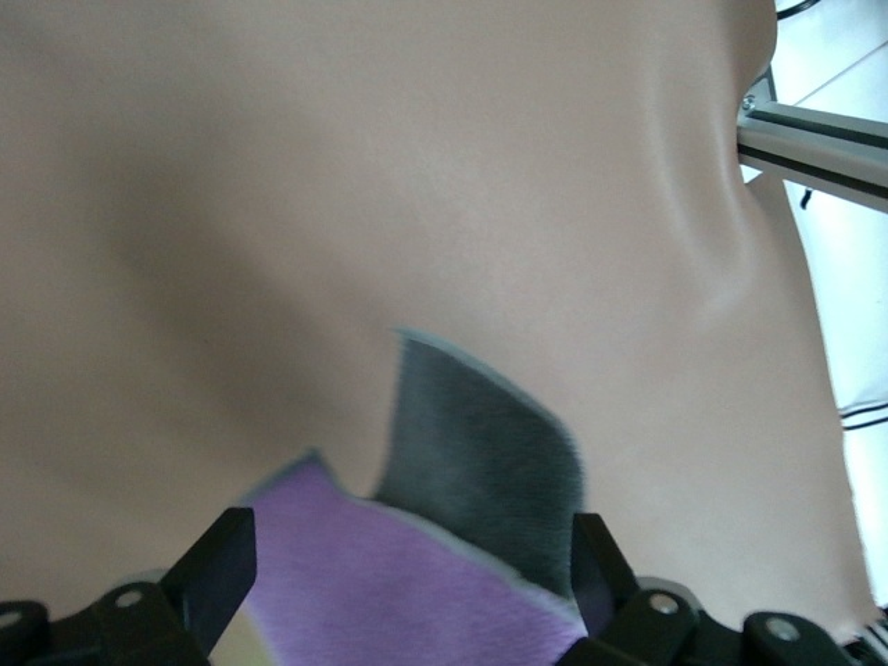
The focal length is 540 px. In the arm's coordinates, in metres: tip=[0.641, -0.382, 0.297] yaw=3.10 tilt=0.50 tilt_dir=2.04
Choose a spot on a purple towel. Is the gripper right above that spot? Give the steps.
Purple towel: pixel (365, 583)
Where the gripper would land: (332, 236)
Gap right in the picture: about -0.016 m, ignoring height (the point only appears right of the landing spot because of the viewpoint)
Gap up in the picture: about -0.049 m
Picture right, in the arm's axes = (cos(yaw), sin(yaw)) = (cos(3.10), sin(3.10)) = (-0.999, 0.042)
Picture up, in the arm's axes = (-sin(yaw), cos(yaw)) = (-0.042, -0.999)
Move = gap right * picture right + gap up * picture up = -0.016 * (-0.999, 0.042) + (-0.049) * (-0.042, -0.999) = (0.018, 0.048) m
Goal = tip + move = (0.641, -0.382) + (0.018, 0.048) = (0.659, -0.334) m
Length of the move = sqrt(0.018^2 + 0.048^2) = 0.051 m
Lined up (within 0.02 m)? 0.051 >= 0.02, so no
